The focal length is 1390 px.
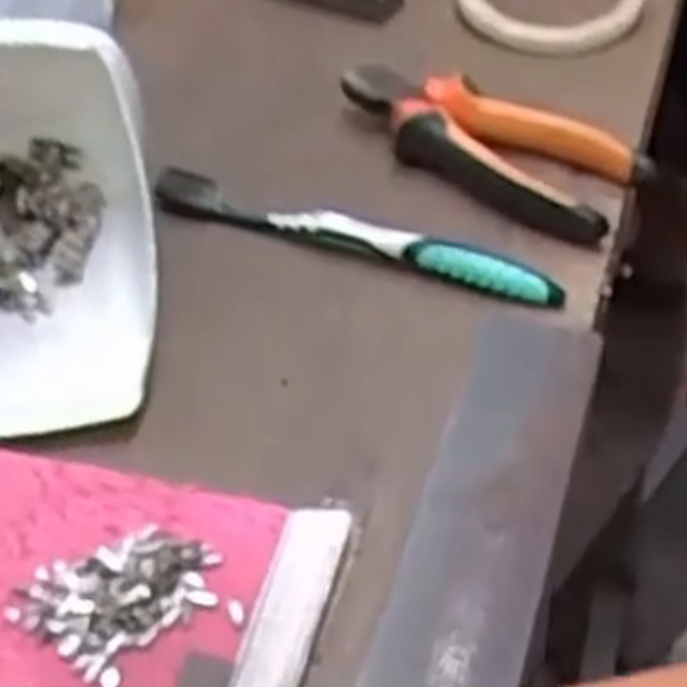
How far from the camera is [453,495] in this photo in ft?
1.62

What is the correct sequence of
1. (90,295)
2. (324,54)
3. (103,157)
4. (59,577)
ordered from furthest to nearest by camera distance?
1. (324,54)
2. (103,157)
3. (90,295)
4. (59,577)

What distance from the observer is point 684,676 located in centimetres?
37.2

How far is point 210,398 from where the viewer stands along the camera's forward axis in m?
0.53

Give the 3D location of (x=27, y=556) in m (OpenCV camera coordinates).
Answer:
(-0.108, 0.073, 0.470)

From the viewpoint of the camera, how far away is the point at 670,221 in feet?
4.67

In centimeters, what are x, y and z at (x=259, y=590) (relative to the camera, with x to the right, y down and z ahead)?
(-2.7, 8.1, 45.3)

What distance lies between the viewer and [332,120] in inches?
26.06

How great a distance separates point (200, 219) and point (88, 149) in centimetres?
6.1

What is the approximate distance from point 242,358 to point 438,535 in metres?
0.12

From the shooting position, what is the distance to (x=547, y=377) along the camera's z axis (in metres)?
0.53

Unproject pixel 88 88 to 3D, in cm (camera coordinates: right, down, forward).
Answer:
(-10.9, -10.9, 59.3)

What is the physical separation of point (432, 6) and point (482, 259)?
235 mm

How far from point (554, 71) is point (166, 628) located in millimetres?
419

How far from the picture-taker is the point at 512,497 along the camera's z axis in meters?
0.49

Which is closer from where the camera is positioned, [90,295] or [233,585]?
[233,585]

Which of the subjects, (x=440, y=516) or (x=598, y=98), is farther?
(x=598, y=98)

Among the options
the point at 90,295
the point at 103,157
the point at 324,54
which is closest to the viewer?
the point at 90,295

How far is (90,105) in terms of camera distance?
1.975 ft

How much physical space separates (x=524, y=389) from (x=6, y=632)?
208 mm

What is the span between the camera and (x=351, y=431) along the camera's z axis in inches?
20.19

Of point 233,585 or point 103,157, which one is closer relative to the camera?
point 233,585

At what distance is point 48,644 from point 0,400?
0.12 meters
